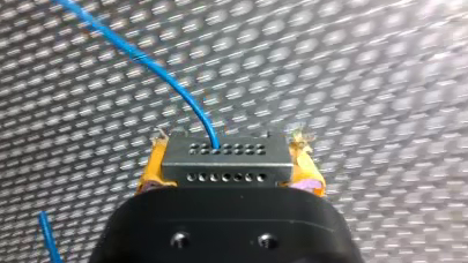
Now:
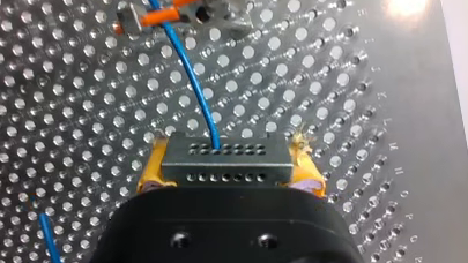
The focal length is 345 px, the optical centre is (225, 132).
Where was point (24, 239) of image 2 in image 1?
[127, 167]
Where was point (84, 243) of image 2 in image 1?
hidden
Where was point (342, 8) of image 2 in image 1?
out of view
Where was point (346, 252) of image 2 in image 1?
on the gripper
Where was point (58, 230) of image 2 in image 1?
hidden
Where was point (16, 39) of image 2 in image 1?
out of view
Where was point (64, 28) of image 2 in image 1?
out of view
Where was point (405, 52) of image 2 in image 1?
out of view
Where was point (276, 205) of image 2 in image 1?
on the gripper
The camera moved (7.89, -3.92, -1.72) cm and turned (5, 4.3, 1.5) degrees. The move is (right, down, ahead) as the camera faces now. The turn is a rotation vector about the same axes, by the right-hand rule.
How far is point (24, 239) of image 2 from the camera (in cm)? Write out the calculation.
Same point in image 1: (127, 167)
Lens distortion: small
Corrected for the turn = (127, 167) rotated by (-5, -4.3, -1.5) degrees = (98, 202)
Parallax in x = 98 - 24 = 74 px
Pixels from centre = 98 - 225 = -127 px
Depth = (focal length * move right - pixels from centre * move ahead) / parallax = (345 * 7.89 - (-127) * (-1.72)) / 74 = (2722.05 - 218.44) / 74 = 2503.61 / 74 = 33.8 cm
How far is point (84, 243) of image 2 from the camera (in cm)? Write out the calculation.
Same point in image 1: hidden, so can't triangulate
Depth by eye ~ 33.2 cm
